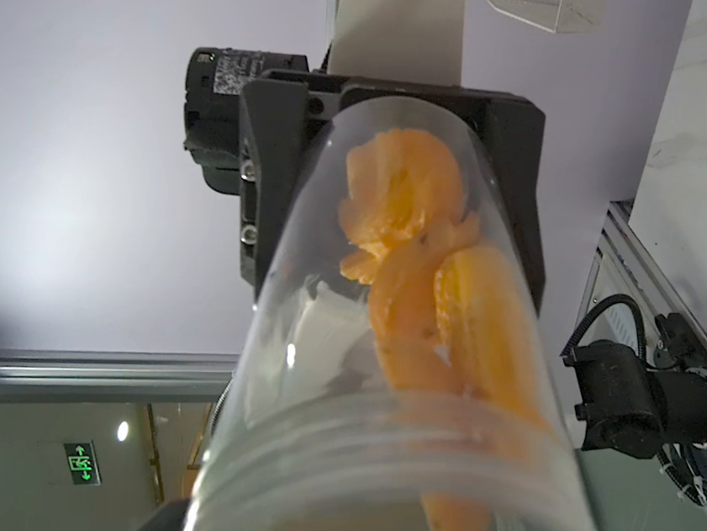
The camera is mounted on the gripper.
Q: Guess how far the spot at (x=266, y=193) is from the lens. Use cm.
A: Roughly 18.1 centimetres.
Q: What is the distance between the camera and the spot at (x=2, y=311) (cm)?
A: Roughly 88.0 centimetres.
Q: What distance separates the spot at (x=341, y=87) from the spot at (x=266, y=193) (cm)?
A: Roughly 4.8 centimetres.
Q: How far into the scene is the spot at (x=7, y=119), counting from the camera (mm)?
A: Roughly 728 millimetres.
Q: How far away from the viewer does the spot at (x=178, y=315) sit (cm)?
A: Roughly 87.5 centimetres.
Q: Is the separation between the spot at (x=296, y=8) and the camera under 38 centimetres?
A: No.
